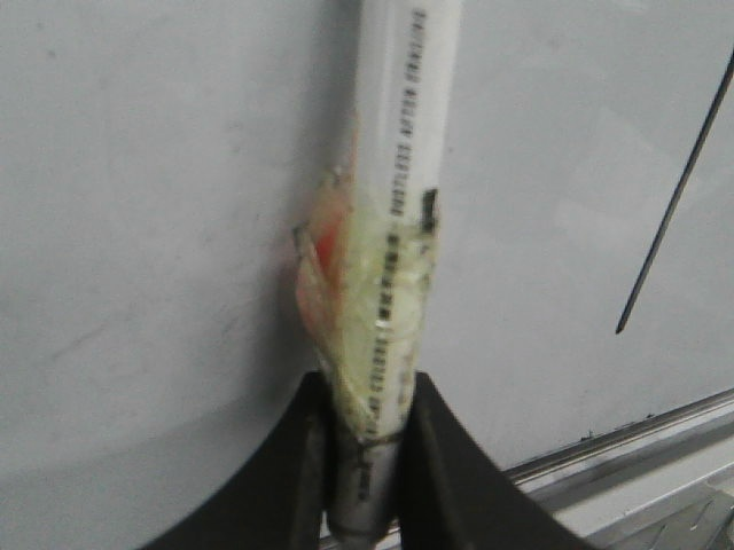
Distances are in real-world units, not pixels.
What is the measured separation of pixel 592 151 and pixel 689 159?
3.8 centimetres

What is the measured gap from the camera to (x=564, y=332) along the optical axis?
15.7 cm

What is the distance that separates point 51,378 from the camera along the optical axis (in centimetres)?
9.0

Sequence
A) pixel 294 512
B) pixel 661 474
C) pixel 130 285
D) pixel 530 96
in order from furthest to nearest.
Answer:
1. pixel 661 474
2. pixel 530 96
3. pixel 130 285
4. pixel 294 512

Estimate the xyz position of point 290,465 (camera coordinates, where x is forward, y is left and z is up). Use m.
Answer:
(0.078, 0.011, -0.029)

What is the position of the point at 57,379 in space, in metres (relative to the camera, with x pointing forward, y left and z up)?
(0.091, 0.049, -0.020)

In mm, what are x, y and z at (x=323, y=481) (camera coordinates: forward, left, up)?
(87, 7, -35)

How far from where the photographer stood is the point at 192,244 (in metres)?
0.091

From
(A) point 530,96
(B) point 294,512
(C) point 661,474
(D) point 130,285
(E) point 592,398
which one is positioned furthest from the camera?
(C) point 661,474

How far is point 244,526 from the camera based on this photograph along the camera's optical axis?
0.064 meters

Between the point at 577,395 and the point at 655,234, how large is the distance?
5.5cm

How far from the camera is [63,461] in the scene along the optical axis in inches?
3.79

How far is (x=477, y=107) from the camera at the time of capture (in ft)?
0.351

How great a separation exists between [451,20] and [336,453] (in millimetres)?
66

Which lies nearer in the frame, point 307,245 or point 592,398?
point 307,245

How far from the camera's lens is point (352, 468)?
0.087 metres

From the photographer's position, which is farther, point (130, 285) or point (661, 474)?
point (661, 474)

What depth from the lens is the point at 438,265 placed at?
0.121 metres

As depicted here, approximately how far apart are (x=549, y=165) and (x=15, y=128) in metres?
0.098

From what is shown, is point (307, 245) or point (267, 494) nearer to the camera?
point (267, 494)

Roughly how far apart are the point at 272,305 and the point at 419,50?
0.055 metres

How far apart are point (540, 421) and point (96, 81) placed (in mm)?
151

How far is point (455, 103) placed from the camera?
105 mm
